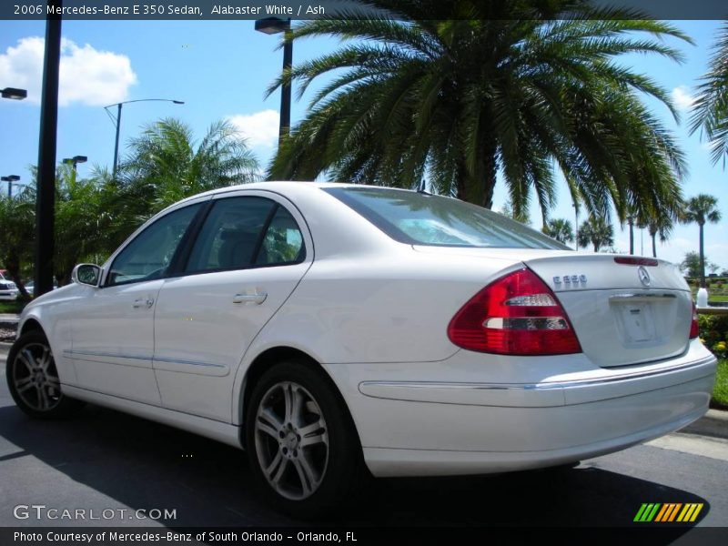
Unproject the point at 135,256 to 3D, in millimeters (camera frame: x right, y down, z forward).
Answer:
(-1475, -108, 4629)

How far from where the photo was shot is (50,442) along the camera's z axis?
4699mm

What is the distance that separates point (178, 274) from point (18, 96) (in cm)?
1479

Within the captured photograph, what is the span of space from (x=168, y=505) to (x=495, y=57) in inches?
316

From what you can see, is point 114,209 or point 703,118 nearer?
point 703,118

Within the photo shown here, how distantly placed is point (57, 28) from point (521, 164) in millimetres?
6881

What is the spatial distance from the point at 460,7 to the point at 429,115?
1452 millimetres

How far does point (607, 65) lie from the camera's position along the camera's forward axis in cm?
994

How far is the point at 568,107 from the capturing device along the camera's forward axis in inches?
386

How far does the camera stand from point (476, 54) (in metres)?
9.83

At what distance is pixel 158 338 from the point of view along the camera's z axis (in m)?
3.95

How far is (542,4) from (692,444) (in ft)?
21.6

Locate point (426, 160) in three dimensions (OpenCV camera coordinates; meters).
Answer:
(0.89, -1.60, 10.23)

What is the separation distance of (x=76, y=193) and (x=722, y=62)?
14819 mm

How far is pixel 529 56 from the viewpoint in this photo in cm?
980

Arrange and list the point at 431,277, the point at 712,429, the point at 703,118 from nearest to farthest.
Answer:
the point at 431,277
the point at 712,429
the point at 703,118

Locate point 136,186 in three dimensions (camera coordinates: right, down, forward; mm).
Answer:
(-4785, -1831, 15141)

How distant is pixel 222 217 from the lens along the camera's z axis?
4.04 metres

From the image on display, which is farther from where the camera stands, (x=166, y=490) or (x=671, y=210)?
(x=671, y=210)

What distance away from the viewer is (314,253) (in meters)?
3.31

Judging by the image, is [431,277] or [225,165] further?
[225,165]

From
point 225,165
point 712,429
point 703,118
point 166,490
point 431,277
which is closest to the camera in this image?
point 431,277

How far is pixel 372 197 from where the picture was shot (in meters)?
3.72
